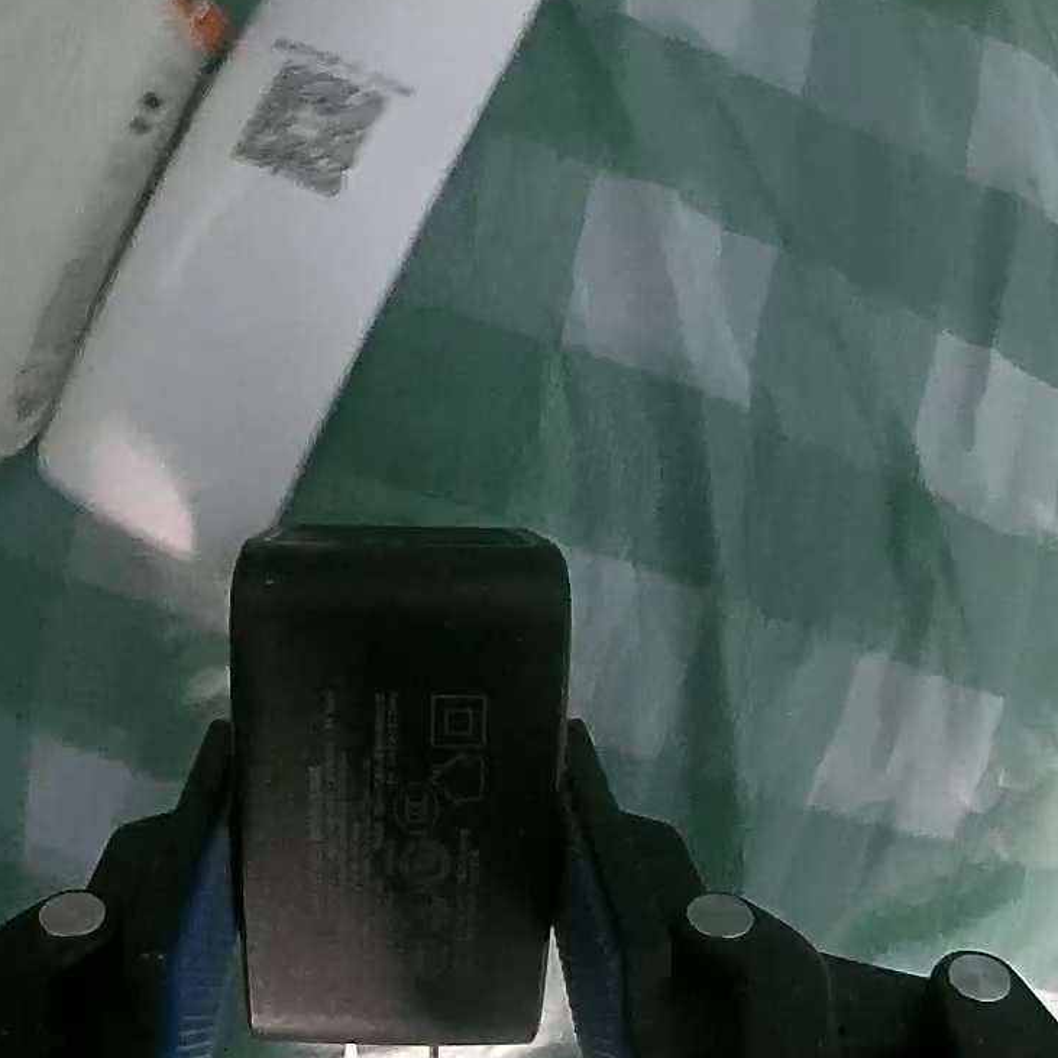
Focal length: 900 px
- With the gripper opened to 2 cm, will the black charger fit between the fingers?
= No
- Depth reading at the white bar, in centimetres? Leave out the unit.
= 11.9
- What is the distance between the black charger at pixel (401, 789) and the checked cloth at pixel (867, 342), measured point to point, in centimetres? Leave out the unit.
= 10.5
